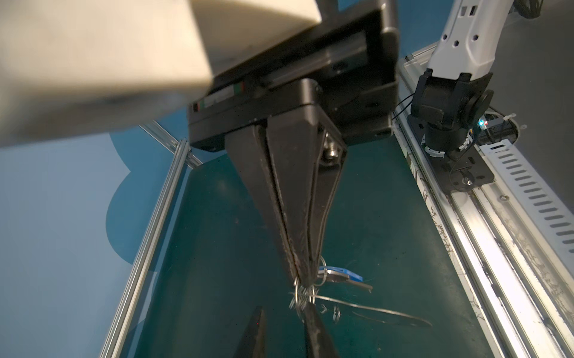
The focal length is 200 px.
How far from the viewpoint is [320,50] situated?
76 millimetres

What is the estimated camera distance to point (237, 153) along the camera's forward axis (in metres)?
0.098

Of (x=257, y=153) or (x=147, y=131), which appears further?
(x=147, y=131)

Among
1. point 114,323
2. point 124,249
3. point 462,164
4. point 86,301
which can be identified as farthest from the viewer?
point 124,249

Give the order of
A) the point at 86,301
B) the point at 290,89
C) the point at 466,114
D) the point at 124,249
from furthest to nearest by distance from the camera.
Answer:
the point at 124,249
the point at 86,301
the point at 466,114
the point at 290,89

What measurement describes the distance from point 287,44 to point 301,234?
0.235 ft

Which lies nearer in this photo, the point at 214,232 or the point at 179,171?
the point at 214,232

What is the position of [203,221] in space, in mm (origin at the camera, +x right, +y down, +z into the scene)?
(-243, 66, 615)

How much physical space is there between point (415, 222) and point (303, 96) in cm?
36.4

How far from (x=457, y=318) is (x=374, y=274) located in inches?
4.45

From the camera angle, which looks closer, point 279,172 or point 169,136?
point 279,172

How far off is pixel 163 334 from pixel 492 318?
633 millimetres

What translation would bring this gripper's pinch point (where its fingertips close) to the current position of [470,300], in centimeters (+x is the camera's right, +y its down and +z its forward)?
(26.2, 8.1, 18.4)

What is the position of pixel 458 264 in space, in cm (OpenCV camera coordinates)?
(26.4, 9.2, 30.1)

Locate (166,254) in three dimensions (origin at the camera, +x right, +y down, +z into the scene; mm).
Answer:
(-356, 160, 615)

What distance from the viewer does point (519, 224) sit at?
0.957 ft

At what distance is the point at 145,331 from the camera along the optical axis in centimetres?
51.9

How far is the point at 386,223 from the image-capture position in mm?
373

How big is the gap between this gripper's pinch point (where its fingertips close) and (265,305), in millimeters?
350

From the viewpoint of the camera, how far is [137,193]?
1.930 ft

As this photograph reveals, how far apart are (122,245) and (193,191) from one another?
0.254 metres

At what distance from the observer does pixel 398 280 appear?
12.81 inches

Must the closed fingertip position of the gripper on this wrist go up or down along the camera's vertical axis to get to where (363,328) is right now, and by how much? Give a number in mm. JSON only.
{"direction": "down", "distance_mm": 140}

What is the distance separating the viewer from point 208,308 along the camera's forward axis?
465mm

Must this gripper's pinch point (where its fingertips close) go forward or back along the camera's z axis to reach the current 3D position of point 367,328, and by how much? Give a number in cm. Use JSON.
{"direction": "forward", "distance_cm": 22.0}

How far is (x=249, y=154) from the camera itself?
0.307 ft

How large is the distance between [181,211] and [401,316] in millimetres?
667
